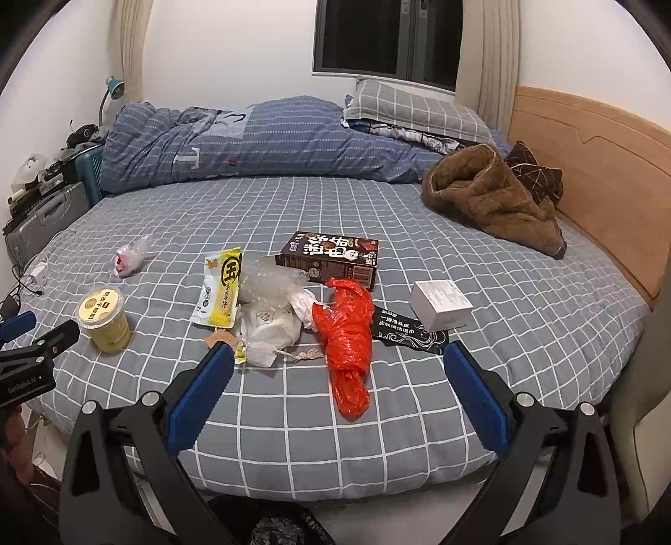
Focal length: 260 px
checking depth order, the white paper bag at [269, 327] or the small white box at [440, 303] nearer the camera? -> white paper bag
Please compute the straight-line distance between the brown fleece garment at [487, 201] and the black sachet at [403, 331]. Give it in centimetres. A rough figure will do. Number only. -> 48
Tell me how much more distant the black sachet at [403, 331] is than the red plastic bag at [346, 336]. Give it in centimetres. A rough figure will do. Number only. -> 7
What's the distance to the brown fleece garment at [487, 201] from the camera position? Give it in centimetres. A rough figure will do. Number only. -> 59
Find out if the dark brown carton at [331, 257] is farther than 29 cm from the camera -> Yes
